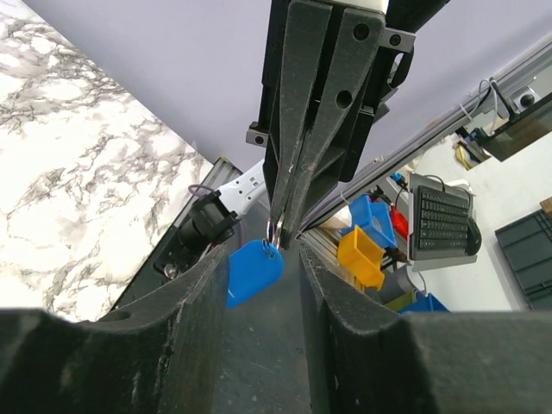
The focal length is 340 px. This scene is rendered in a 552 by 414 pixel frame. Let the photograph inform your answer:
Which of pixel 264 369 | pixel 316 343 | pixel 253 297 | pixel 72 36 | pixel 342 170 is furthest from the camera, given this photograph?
pixel 72 36

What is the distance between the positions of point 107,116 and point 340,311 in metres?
0.783

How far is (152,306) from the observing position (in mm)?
81

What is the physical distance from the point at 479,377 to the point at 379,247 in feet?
3.778

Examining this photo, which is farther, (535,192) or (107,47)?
(535,192)

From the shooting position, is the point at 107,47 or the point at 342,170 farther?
the point at 107,47

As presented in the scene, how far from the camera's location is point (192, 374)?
0.284 ft

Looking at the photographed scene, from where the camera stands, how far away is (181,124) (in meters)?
0.880

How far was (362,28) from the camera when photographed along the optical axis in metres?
0.163

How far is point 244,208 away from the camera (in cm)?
59.2

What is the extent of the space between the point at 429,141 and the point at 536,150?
275.2cm

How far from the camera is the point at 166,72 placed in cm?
79.9

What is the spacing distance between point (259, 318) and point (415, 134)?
0.533 meters

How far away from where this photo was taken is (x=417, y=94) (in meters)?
0.716

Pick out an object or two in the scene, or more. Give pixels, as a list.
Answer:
- blue tag (253, 272)
- keyring (272, 231)

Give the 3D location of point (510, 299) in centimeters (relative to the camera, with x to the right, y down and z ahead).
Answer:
(152.0, 58.0, 219.0)

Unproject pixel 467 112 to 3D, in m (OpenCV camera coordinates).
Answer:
(0.390, -0.203, 0.688)

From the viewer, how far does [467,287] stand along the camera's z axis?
2.509 meters
